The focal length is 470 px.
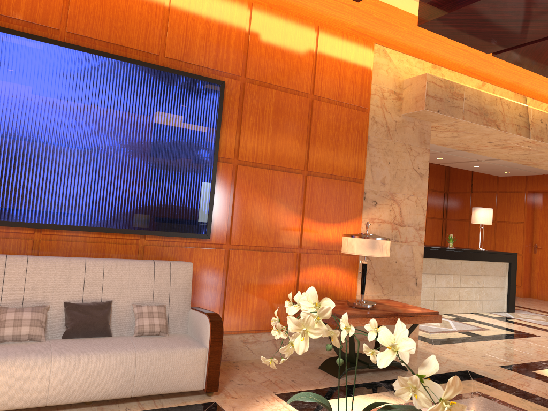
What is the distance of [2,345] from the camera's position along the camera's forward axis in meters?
3.02

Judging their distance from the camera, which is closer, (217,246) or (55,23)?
(55,23)

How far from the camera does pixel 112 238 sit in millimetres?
3912

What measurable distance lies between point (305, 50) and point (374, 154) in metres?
1.42

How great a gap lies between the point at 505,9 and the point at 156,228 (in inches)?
137

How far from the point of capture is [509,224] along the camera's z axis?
12281mm

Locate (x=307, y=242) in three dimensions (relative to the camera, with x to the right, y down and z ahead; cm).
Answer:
(34, 58, 487)

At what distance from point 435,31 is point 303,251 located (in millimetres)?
2510

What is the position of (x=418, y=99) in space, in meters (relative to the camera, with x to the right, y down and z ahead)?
(1.66, -1.00, 5.44)

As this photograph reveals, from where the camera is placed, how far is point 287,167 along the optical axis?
4791mm

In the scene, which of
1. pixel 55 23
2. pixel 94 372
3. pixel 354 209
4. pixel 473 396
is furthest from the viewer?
pixel 354 209

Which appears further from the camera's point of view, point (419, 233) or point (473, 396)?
point (419, 233)

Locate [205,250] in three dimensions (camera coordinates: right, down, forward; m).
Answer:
(-0.62, 0.58, 4.30)

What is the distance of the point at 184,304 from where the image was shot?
12.7 feet

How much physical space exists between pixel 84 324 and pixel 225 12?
297cm

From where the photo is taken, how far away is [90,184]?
12.4ft

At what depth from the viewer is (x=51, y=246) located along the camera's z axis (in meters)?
3.66

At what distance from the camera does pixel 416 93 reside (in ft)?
18.0

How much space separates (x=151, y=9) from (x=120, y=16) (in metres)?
0.28

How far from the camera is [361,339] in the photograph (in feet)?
17.2

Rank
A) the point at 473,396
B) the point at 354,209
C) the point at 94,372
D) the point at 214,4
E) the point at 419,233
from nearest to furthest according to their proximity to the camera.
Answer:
the point at 94,372 < the point at 473,396 < the point at 214,4 < the point at 354,209 < the point at 419,233

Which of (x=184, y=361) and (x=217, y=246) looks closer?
(x=184, y=361)

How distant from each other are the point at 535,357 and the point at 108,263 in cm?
502
